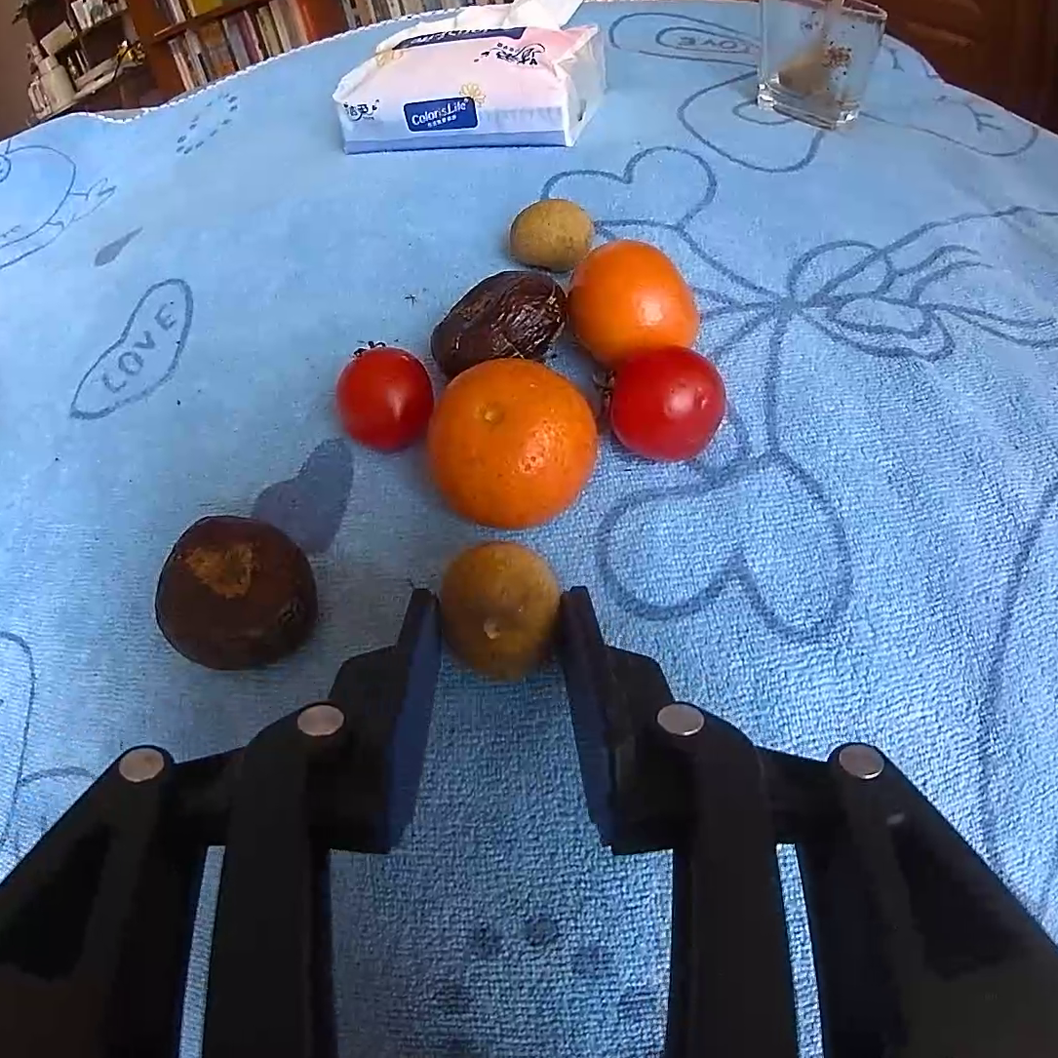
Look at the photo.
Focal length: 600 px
After releasing the dark fruit @ column 235, row 593, which way in the camera image should the wrist move to get to the small brownish-green fruit @ column 501, row 606, left or right?
right
Answer true or false: the dark fruit @ column 235, row 593 is to the left of the small brownish-green fruit @ column 501, row 606.
true
